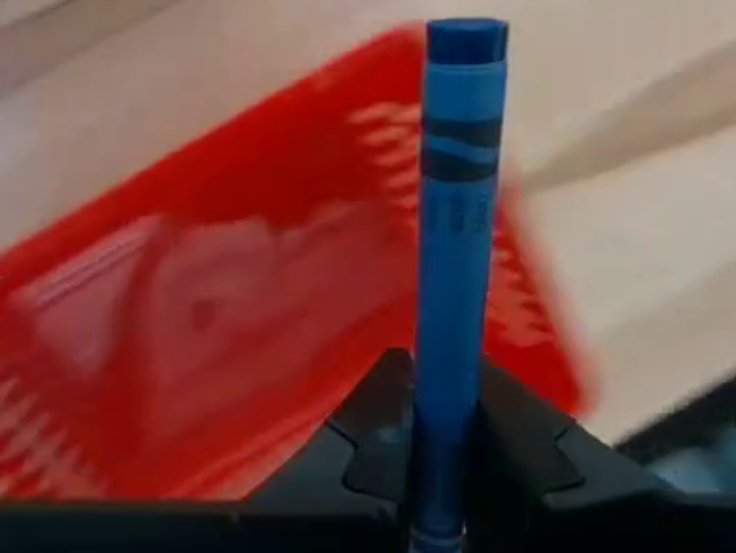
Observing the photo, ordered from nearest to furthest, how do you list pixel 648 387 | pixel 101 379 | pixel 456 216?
pixel 456 216
pixel 101 379
pixel 648 387

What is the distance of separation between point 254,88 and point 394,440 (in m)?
0.133

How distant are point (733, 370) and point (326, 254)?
19.2 centimetres

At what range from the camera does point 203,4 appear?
0.165 meters

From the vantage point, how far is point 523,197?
21.0 cm

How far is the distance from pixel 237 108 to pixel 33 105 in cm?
5.3

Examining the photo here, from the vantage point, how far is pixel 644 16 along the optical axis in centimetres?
19.8

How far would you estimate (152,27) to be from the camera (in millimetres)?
163

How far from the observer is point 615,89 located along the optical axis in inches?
8.05

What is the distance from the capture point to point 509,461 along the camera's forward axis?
6.6 cm

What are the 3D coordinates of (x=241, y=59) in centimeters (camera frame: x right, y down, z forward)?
(-3.6, -6.1, 17.2)

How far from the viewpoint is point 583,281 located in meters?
0.228

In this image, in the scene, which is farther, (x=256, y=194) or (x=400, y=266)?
(x=400, y=266)

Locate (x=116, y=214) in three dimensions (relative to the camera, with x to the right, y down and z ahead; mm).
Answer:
(-72, -18, 177)

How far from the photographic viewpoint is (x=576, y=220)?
218 mm

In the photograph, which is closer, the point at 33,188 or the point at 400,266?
the point at 33,188

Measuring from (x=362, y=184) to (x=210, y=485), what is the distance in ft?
0.370
